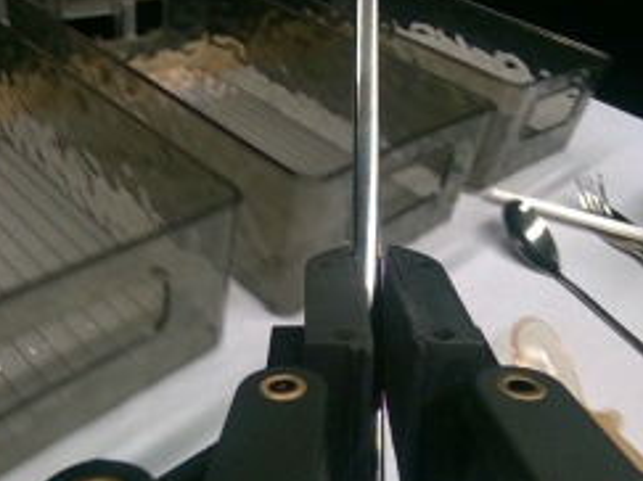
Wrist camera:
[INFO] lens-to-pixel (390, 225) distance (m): 0.298
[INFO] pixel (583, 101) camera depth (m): 0.440
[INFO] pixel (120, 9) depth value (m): 0.405
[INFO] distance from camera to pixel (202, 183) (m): 0.220
